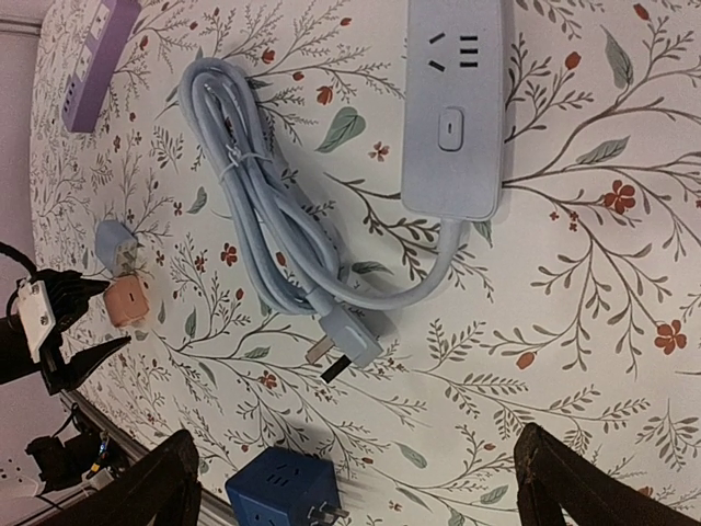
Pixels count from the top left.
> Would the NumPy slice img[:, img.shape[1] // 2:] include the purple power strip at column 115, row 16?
no
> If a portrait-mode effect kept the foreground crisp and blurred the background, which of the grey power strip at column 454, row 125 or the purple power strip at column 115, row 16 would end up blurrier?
the purple power strip
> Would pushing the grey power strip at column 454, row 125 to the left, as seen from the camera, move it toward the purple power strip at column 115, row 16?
yes
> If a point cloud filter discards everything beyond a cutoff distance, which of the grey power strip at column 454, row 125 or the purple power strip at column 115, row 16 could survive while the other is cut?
the grey power strip
